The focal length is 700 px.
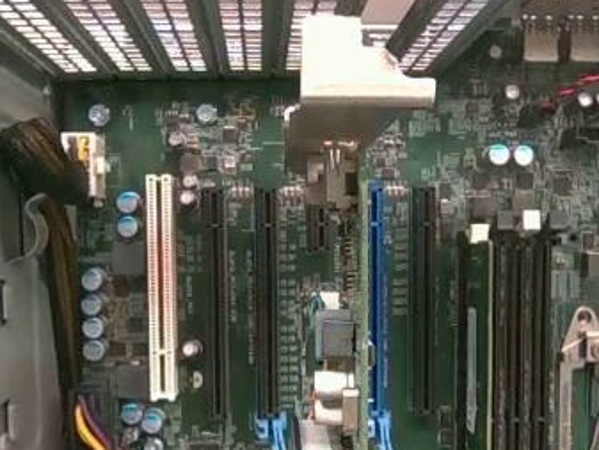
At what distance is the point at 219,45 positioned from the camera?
23.3 cm

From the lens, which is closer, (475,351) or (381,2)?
(381,2)

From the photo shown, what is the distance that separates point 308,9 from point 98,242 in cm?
12.9

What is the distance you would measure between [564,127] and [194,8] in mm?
163

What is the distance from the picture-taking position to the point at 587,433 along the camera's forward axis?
11.09 inches

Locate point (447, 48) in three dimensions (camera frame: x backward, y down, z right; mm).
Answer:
(-245, -60, 50)

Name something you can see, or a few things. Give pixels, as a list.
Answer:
- silver end bracket (356, 75)

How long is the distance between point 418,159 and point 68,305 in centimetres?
14.8

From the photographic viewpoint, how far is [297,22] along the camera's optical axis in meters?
0.210

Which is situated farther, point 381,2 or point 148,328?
point 148,328

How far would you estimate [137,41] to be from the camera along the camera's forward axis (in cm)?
22.7

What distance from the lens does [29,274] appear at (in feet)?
0.798

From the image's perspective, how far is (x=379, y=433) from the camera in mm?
269

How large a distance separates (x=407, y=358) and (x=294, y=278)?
0.056m

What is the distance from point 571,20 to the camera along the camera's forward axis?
0.885ft

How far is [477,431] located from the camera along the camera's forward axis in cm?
25.6

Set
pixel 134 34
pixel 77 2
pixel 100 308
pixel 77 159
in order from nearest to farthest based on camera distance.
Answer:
1. pixel 77 2
2. pixel 134 34
3. pixel 77 159
4. pixel 100 308

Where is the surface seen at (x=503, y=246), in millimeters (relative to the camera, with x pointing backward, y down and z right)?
(-274, 9, 80)
